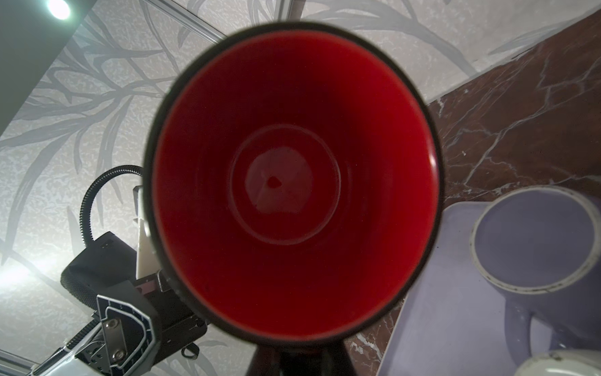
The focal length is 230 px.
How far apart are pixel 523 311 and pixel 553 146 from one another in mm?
203

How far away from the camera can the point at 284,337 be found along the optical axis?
2.41 inches

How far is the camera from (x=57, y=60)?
0.647 metres

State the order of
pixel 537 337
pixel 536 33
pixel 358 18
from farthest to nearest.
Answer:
pixel 358 18 → pixel 536 33 → pixel 537 337

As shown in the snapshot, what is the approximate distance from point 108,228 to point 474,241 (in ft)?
2.784

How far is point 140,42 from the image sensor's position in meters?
0.699

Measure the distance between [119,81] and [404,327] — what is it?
91.4 cm

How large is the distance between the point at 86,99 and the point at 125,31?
0.742 feet

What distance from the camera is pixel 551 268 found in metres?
0.139

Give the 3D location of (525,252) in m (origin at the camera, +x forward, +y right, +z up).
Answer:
(0.155, 0.150, -0.040)

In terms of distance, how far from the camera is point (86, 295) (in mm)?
243

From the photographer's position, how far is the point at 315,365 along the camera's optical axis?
2.50 inches

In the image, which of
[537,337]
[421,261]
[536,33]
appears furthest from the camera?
[536,33]

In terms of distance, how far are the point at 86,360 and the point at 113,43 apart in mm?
794

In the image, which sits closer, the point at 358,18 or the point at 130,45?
the point at 358,18

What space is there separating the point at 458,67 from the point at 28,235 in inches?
44.43

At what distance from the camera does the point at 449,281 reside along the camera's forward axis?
0.941 feet

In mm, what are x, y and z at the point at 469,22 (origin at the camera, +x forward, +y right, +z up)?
(389, 285, 261)

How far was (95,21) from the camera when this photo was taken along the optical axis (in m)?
0.673

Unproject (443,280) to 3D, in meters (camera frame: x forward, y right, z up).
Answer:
(0.294, 0.183, -0.111)

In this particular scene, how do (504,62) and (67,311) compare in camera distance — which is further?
(67,311)

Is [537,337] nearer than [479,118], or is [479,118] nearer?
[537,337]

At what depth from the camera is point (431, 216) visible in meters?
0.067
